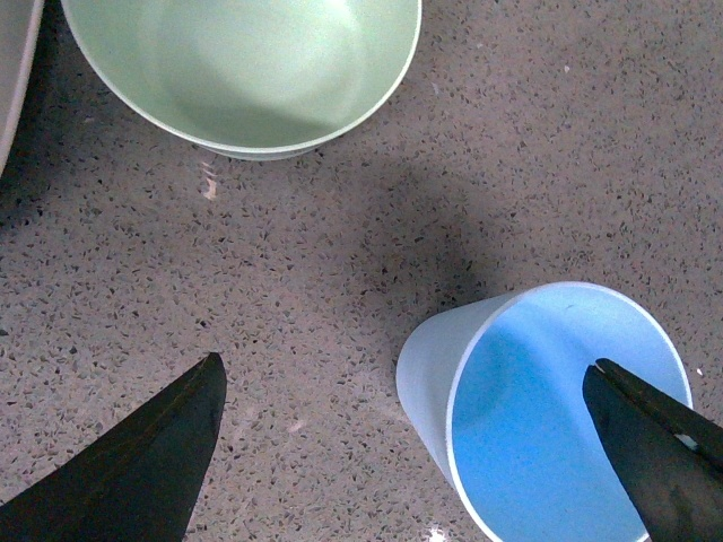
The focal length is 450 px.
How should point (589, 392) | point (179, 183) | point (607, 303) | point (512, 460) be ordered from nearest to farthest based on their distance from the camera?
1. point (589, 392)
2. point (607, 303)
3. point (512, 460)
4. point (179, 183)

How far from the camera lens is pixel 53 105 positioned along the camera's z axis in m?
0.177

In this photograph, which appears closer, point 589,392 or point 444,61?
point 589,392

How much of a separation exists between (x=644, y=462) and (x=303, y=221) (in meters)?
0.149

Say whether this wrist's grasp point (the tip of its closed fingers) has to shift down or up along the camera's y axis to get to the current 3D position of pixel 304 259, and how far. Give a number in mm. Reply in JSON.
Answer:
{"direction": "up", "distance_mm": 29}

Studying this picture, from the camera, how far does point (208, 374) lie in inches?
3.59

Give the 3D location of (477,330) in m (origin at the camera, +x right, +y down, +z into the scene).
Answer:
(0.031, 0.014, 0.120)

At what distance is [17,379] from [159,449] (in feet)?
0.437

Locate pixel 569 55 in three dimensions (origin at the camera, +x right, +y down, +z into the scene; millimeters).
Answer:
(111, -118, 237)

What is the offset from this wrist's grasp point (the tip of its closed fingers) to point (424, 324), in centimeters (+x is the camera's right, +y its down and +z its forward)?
(1.7, -0.2, 8.5)

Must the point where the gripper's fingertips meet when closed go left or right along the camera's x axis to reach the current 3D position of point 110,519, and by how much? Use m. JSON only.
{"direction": "left", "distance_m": 0.044}

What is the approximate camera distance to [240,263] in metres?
0.189

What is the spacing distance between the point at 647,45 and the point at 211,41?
234 millimetres

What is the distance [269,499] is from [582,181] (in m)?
0.212

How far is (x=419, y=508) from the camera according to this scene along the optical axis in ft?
0.641

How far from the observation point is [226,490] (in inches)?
7.06

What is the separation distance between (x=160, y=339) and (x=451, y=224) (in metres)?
0.136

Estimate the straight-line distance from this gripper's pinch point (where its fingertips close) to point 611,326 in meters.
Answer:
0.081

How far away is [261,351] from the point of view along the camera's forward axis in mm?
187

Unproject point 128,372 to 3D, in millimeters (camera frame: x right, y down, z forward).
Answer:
(-91, 37, 175)

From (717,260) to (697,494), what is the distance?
22.5cm

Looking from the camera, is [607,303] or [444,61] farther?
[444,61]

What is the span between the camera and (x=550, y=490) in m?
0.144

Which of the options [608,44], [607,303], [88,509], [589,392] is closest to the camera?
[88,509]

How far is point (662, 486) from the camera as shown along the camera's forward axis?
79 mm

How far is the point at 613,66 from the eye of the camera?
243 millimetres

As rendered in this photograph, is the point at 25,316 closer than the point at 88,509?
No
